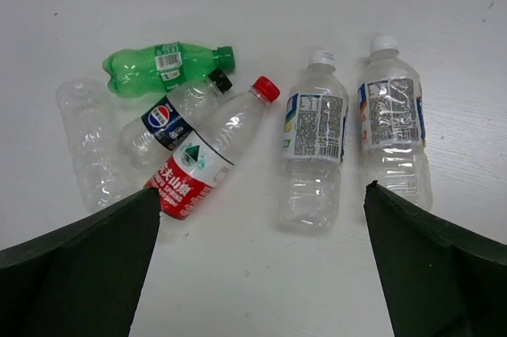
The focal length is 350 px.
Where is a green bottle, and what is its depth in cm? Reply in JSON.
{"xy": [157, 68], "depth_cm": 42.0}
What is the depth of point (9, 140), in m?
0.51
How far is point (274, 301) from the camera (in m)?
0.40
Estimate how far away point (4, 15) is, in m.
0.56
